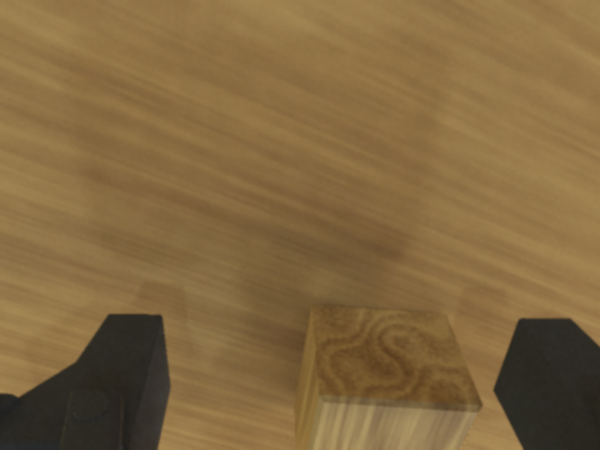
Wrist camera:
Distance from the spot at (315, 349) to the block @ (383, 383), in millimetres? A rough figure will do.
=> 15 mm
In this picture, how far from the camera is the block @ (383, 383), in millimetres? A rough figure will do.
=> 97 mm
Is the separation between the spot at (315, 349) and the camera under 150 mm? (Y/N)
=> Y
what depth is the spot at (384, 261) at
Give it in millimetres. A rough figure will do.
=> 109 mm
